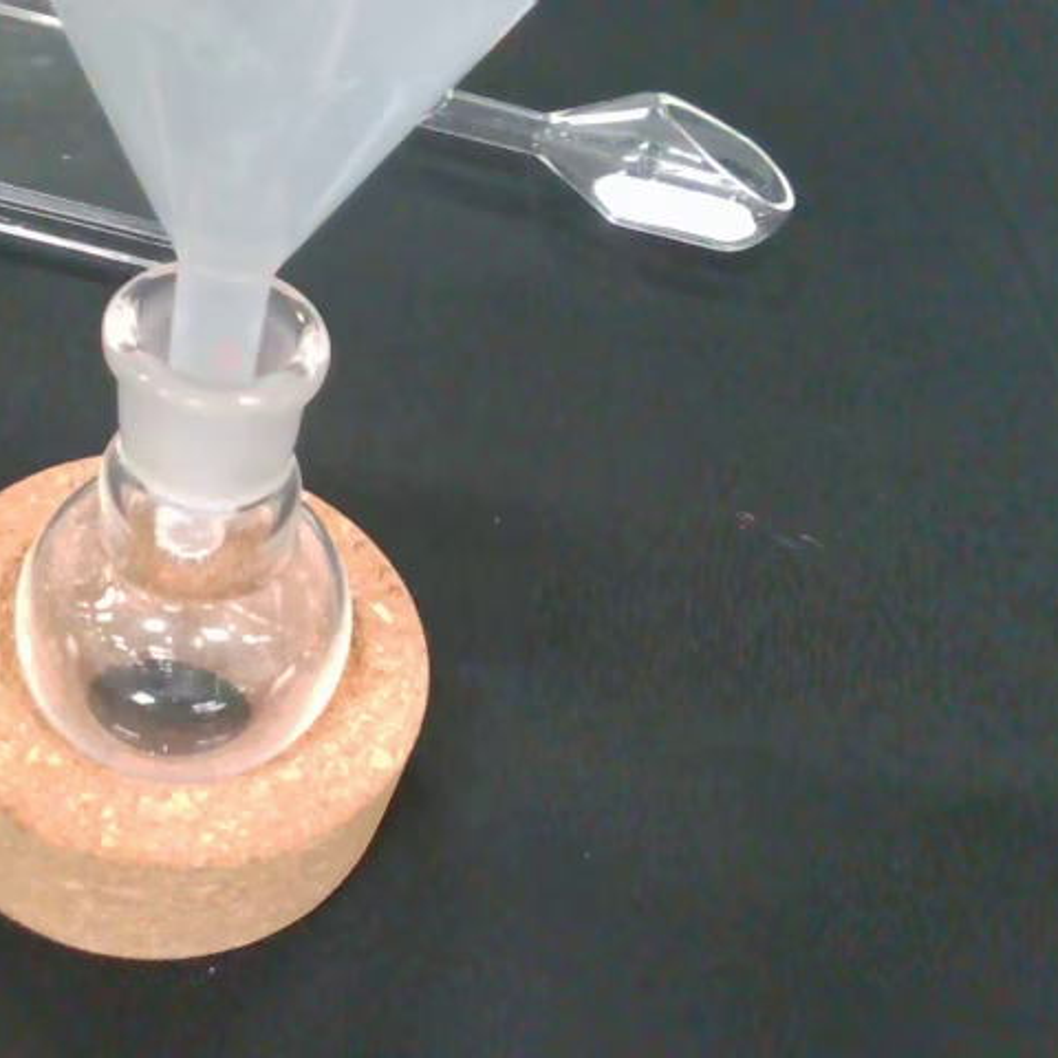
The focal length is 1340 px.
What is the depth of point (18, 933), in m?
0.200
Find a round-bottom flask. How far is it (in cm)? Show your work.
Location: (179, 594)
Edges: (63, 508), (333, 548)
Span in pixels = sqrt((333 - 63)^2 + (548 - 508)^2) = 273 px
Actual span ≈ 4.0 cm
Distance = focal length * actual span / span in pixels = 1340 * 4.0 / 273 = 19.6 cm
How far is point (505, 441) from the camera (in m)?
0.298
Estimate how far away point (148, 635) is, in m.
0.184
